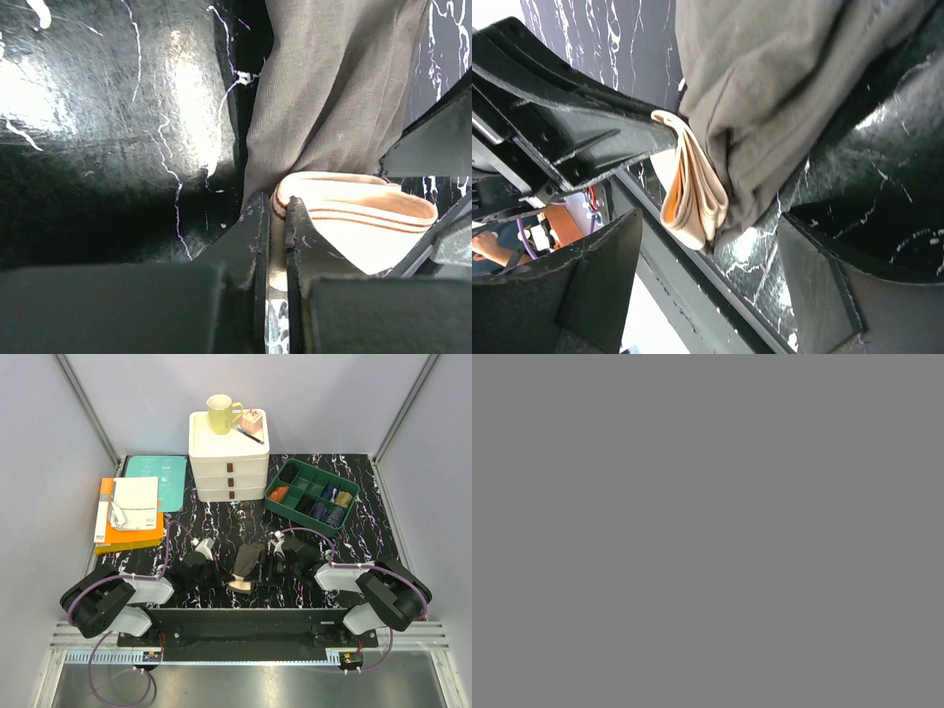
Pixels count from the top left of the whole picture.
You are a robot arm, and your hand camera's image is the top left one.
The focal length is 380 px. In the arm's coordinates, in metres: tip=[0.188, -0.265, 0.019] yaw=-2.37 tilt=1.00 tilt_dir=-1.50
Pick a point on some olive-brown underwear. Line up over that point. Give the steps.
Olive-brown underwear: pixel (349, 55)
Spot straight below the gripper: (281, 206)
Offset right in the image ≈ 0.035 m
Offset up in the image ≈ 0.059 m
Image right, in the arm's axes = (cos(yaw), sin(yaw)) = (cos(-2.37), sin(-2.37)) = (-0.717, -0.697)
Image up, in the arm's axes = (-sin(yaw), cos(yaw)) = (0.697, -0.717)
Move = offset right × image right + offset up × image up = 0.035 × (-0.717, -0.697) + 0.059 × (0.697, -0.717) = (0.016, -0.067) m
Target = tip + move = (0.188, -0.265) + (0.016, -0.067) = (0.204, -0.332) m
Distance to move = √(0.016² + (-0.067)²) = 0.069 m
Lined up before the move (within 0.02 m)? 0.069 ≥ 0.02, so no
